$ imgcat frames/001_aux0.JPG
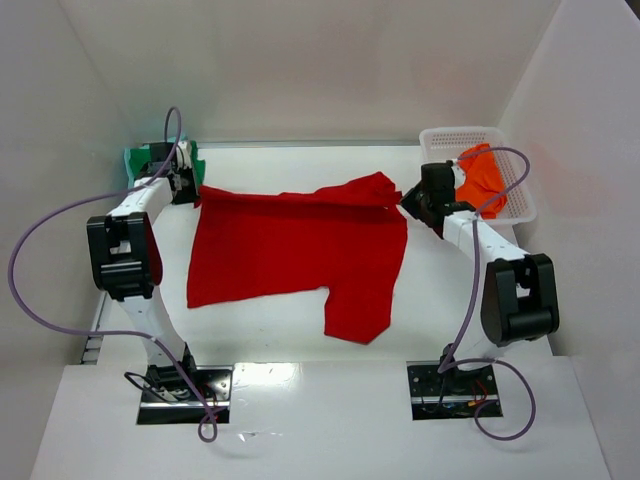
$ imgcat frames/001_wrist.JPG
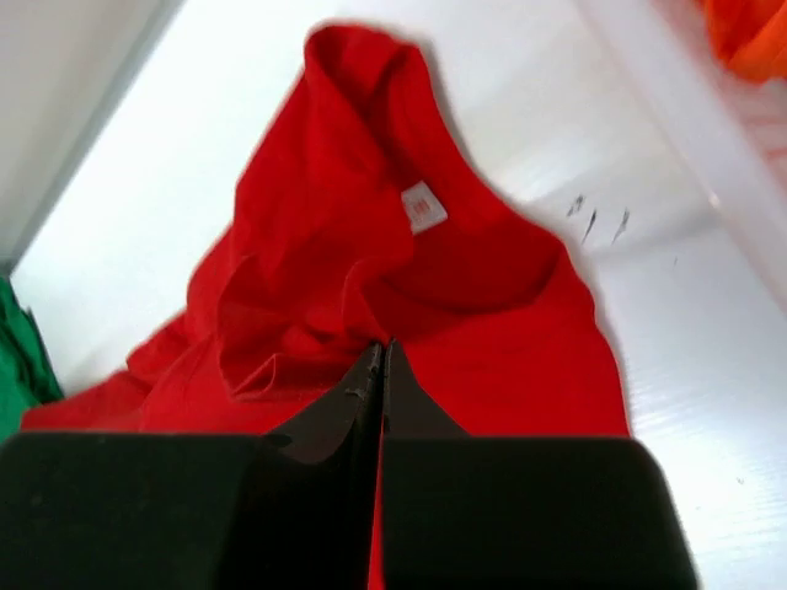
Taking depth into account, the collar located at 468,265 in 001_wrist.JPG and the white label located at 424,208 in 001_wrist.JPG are 40 mm apart.
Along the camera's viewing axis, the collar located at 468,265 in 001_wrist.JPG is 252 mm out.
